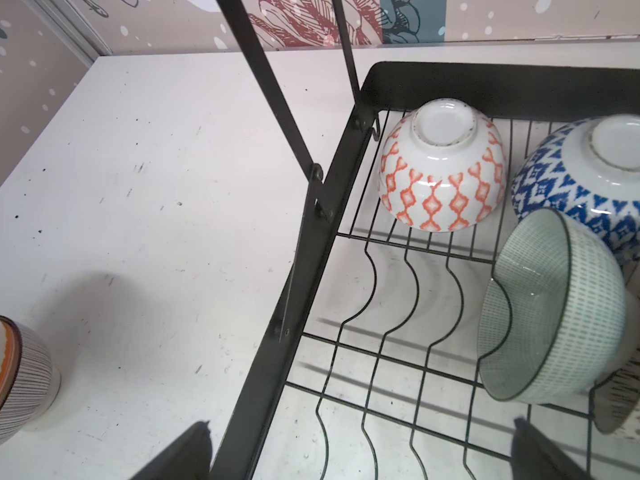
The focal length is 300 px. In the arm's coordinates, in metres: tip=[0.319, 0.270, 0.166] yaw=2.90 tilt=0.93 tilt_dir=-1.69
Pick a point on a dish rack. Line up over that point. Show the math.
Dish rack: pixel (365, 444)
Going straight down, the gripper lands at: (396, 429)
Offset right in the picture ≈ -0.024 m
Offset up in the picture ≈ -0.010 m
Picture right, in the arm's axes = (cos(yaw), sin(yaw)) = (cos(2.90), sin(2.90)) = (-0.971, 0.239)
Picture up, in the arm's axes = (-sin(yaw), cos(yaw)) = (-0.239, -0.971)
Move = offset right * picture right + offset up * picture up = -0.024 * (-0.971, 0.239) + (-0.010) * (-0.239, -0.971) = (0.026, 0.004) m
Goal = tip + move = (0.319, 0.270) + (0.026, 0.004) = (0.345, 0.274) m
Distance to move = sqrt(0.026^2 + 0.004^2) = 0.026 m
Lined up before moving (within 0.02 m)? 0.026 >= 0.02, so no
